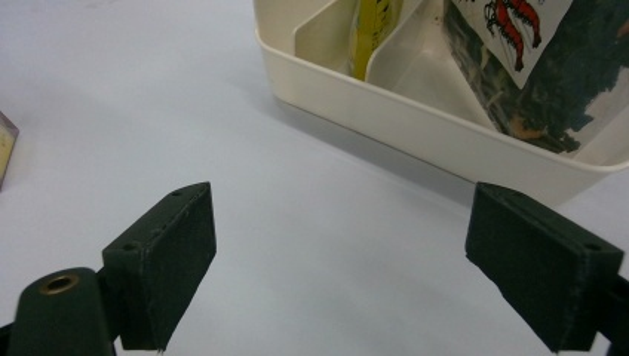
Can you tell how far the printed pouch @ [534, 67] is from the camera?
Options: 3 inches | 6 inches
6 inches
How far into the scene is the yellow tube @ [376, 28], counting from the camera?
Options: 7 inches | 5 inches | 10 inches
7 inches
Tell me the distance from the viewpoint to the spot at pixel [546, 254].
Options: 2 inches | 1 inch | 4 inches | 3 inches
3 inches
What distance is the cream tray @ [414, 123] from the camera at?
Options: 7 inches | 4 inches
7 inches
